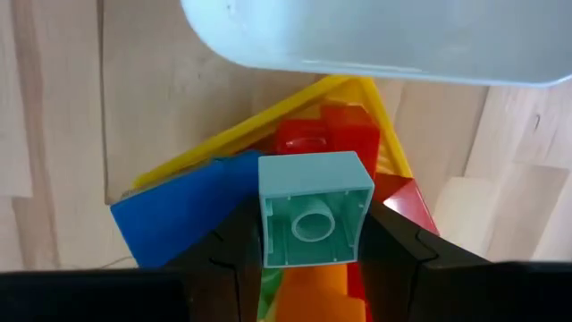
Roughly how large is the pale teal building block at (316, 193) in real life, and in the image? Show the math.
Real span ≈ 3.6 cm
Edge pixels: (314, 154), (320, 264)
Span in pixels = √((320 − 314)² + (264 − 154)²) = 110 px
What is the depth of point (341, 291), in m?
0.105
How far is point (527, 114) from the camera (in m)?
0.183
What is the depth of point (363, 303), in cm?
10.2
